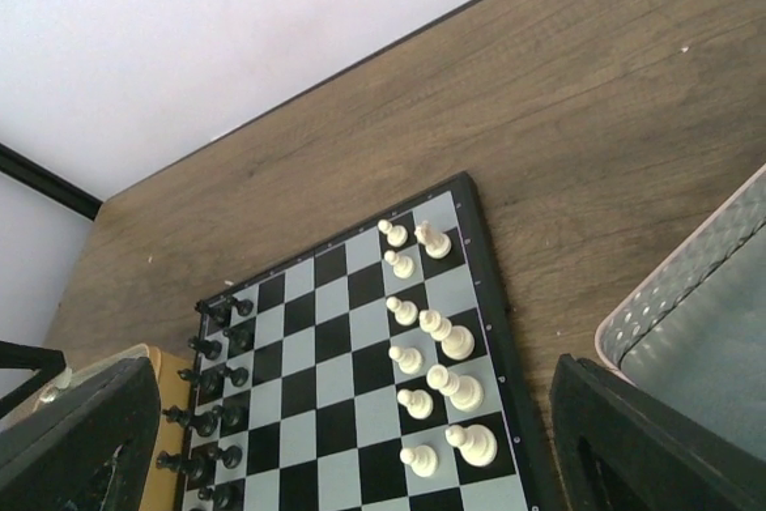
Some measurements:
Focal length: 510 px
Point the gripper at the board located at [323, 431]: going by the camera picture, up or down?
(A) down
(B) up
(A) down
Looking down the gripper's axis, how far ahead of the tips is the whitish pawn located at [395, 233]?
(A) 26.0 centimetres
(B) 51.7 centimetres
(A) 26.0 centimetres
Describe the move, relative to the hand, that would put the fingertips at the white pawn located at [476, 445].
(A) 6.4 centimetres to the right, 14.7 centimetres down, 11.1 centimetres forward
(B) 6.4 centimetres to the right, 14.7 centimetres up, 11.1 centimetres forward
(C) 6.4 centimetres to the left, 14.7 centimetres down, 11.1 centimetres forward
(D) 6.4 centimetres to the left, 14.7 centimetres up, 11.1 centimetres forward
(A) 6.4 centimetres to the right, 14.7 centimetres down, 11.1 centimetres forward
